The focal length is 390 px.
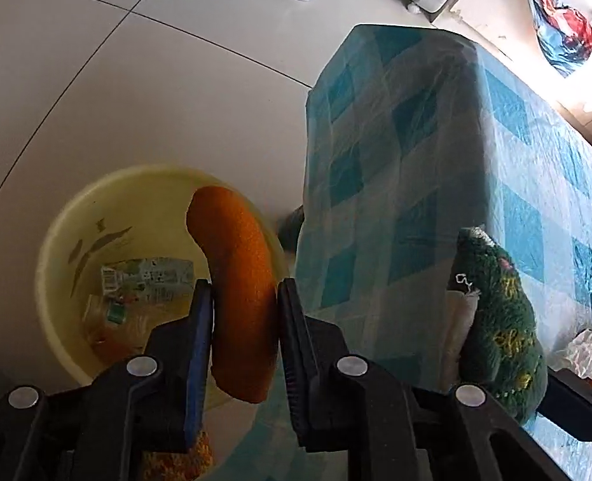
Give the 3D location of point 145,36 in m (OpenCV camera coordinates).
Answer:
(-0.292, -0.403, 0.663)

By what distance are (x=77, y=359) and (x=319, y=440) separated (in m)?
0.285

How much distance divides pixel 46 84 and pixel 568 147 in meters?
0.774

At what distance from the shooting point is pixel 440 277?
0.754 feet

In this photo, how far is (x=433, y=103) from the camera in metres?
0.293

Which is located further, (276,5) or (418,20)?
(418,20)

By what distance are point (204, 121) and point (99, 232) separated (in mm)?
353

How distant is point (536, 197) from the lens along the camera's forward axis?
0.845 ft

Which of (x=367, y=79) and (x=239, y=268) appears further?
(x=367, y=79)

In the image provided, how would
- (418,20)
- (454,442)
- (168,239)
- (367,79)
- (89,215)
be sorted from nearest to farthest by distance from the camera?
(454,442) → (89,215) → (367,79) → (168,239) → (418,20)

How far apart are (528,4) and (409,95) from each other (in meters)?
1.039

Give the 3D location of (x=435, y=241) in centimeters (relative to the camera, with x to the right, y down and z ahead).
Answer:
(9.1, 0.2, 24.6)

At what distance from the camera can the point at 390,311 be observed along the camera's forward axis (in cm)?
26.7

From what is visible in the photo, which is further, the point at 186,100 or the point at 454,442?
the point at 186,100

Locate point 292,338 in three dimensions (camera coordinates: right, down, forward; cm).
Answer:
(-0.1, 2.4, 9.5)

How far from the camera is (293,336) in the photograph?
0.096 m

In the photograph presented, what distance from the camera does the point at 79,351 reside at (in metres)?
0.314

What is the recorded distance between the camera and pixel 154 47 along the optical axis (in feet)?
2.178

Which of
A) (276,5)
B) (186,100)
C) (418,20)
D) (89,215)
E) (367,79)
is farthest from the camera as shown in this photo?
(418,20)

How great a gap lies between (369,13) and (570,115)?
0.953 m

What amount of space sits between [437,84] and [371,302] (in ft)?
0.604

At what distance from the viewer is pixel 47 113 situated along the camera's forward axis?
538mm

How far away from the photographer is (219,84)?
2.284ft
